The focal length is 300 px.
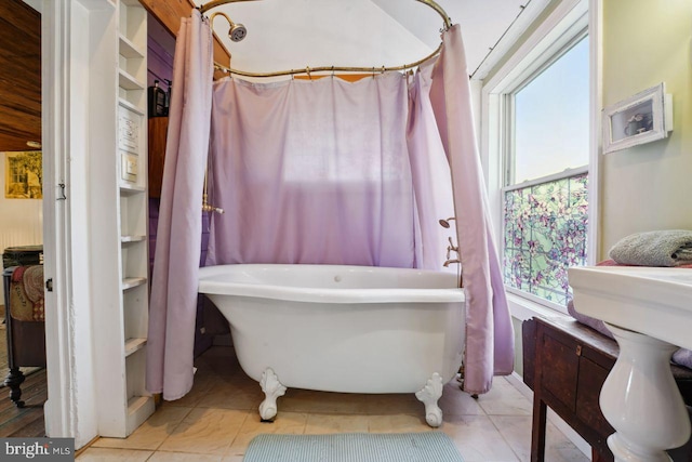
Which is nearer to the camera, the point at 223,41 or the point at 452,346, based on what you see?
the point at 452,346

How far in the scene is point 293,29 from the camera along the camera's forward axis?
2.35 meters

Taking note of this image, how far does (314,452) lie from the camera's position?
1.22m

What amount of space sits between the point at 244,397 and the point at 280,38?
8.23 ft

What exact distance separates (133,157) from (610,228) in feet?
6.61

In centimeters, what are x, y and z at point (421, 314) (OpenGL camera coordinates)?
(33, -36, -132)

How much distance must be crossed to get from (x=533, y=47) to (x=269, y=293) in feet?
6.05

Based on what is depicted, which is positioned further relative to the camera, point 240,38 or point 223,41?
point 223,41

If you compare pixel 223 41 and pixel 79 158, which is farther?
pixel 223 41

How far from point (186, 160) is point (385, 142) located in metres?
1.17

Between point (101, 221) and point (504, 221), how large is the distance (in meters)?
2.26

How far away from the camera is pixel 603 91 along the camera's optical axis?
117 centimetres

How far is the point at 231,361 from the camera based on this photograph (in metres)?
2.06

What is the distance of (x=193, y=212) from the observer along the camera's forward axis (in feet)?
4.42

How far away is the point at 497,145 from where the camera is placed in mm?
2104

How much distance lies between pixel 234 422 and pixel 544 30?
2.43 metres

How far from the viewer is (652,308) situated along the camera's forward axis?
18.3 inches

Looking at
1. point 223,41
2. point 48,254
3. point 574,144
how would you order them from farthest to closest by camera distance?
1. point 223,41
2. point 574,144
3. point 48,254

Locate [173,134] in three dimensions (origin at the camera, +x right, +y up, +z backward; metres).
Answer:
(-0.79, 0.44, -1.38)

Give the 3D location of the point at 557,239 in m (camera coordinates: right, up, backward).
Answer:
(1.13, -0.05, -1.61)

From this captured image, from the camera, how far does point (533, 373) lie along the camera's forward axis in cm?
107

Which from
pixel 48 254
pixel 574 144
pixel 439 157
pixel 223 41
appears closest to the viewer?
pixel 48 254

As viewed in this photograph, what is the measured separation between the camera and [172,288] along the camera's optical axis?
132 centimetres
